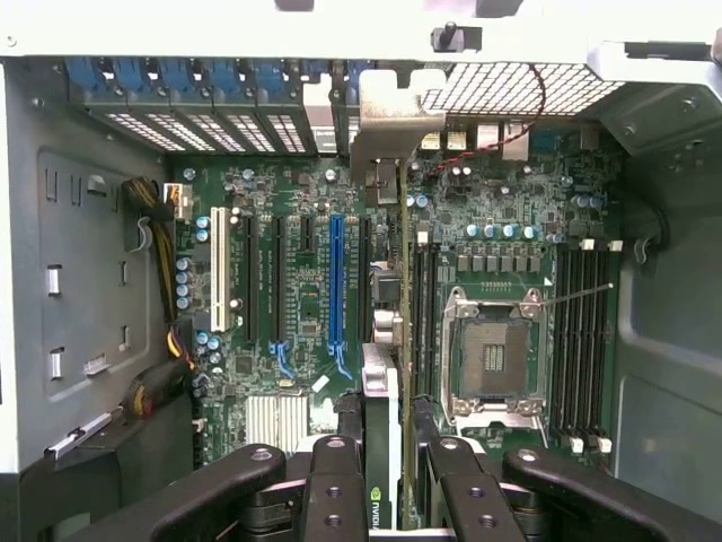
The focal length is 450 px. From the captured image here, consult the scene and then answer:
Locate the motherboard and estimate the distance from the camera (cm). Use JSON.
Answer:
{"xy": [295, 294], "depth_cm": 31.9}

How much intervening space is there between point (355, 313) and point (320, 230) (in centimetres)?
6.4

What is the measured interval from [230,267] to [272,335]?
57mm

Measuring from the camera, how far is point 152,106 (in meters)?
0.21

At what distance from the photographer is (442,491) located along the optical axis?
8.7cm

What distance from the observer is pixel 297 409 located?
1.044 feet

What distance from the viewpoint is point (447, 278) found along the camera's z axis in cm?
32.0

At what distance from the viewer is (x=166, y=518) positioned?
0.08m

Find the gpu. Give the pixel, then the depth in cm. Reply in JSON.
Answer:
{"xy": [380, 390], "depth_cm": 13.9}

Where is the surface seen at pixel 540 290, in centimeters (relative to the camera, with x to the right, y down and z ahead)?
(13.2, 1.0, 32.2)

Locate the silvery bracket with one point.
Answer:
(378, 140)

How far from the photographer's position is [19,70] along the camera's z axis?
0.18 m

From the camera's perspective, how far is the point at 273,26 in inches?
6.48

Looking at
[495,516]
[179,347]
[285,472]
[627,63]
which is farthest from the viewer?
[179,347]

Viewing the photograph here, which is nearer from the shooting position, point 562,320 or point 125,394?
point 125,394

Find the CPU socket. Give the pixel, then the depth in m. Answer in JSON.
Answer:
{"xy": [491, 356], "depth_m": 0.322}

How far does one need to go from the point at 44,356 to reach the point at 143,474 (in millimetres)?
86

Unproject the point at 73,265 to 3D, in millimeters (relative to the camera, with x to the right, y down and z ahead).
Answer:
(-139, -5, 214)

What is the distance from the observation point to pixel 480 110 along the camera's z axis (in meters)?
0.27

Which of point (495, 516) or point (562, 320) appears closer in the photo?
point (495, 516)

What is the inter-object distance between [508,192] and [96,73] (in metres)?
0.25
